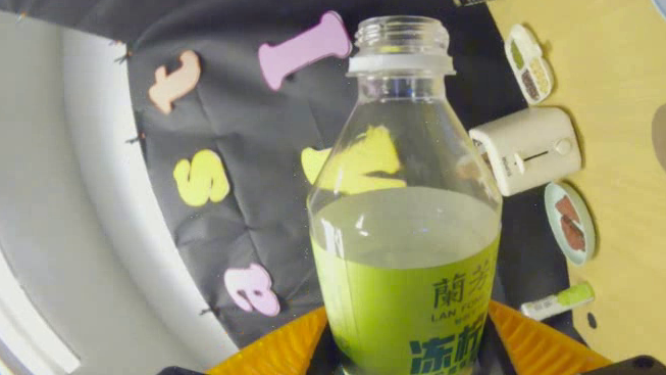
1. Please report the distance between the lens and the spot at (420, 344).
approximately 9.4 cm
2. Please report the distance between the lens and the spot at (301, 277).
approximately 107.3 cm
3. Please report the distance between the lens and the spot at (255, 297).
approximately 116.4 cm
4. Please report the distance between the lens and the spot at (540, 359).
approximately 7.8 cm
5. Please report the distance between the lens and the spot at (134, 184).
approximately 129.1 cm
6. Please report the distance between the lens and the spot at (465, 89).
approximately 72.1 cm
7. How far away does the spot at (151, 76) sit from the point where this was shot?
approximately 102.6 cm
